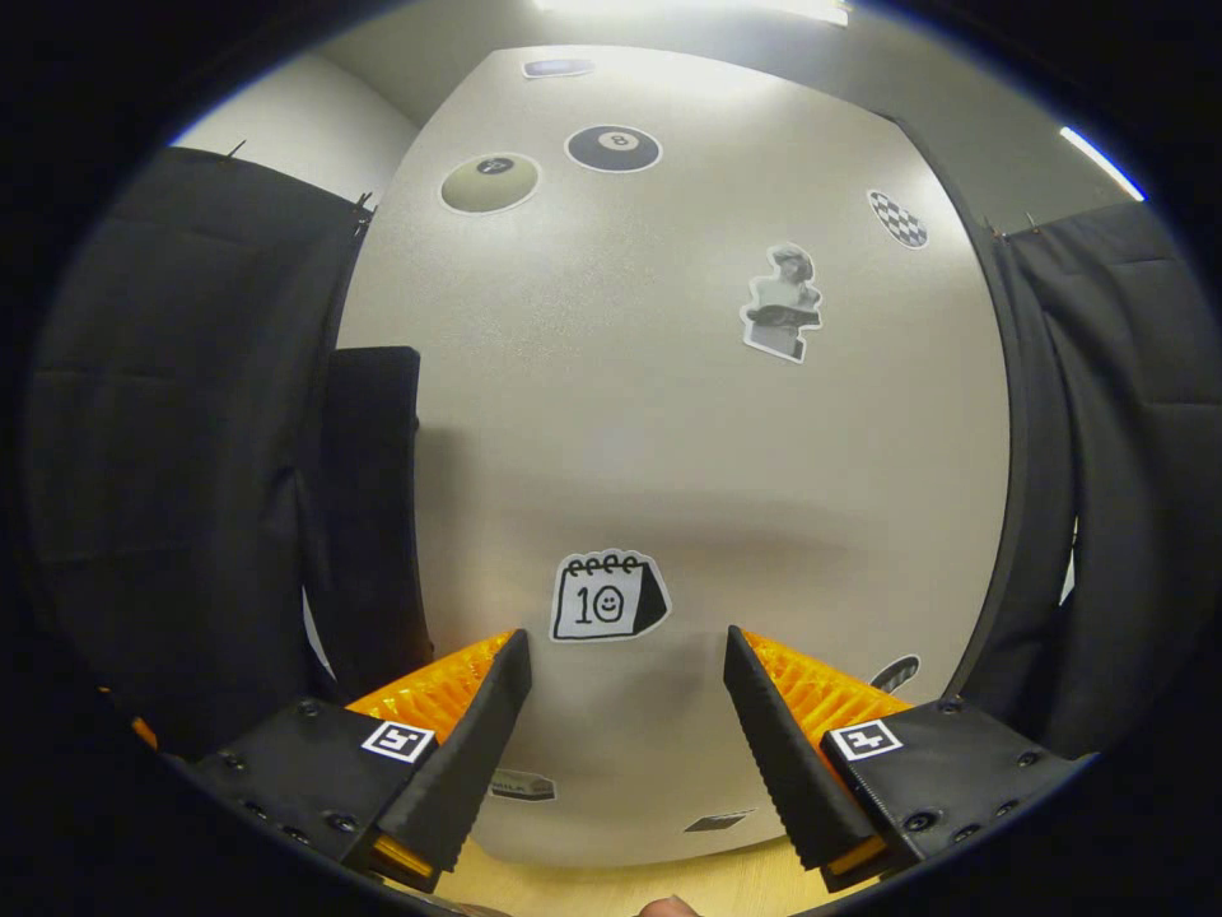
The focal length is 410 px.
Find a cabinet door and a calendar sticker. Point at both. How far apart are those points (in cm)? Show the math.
Cabinet door: pixel (689, 419), depth ≈ 14.7 cm
Calendar sticker: pixel (607, 596), depth ≈ 14.6 cm
Offset across the image ≈ 8.1 cm
Depth offset = 14.7 − 14.6 = 0.1 cm
Distance = √(offset across the image² + depth offset²) = √(8.1² + 0.1²) = 8.1 cm
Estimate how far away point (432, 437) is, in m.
0.135
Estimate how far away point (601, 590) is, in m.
0.145
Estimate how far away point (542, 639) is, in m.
0.143
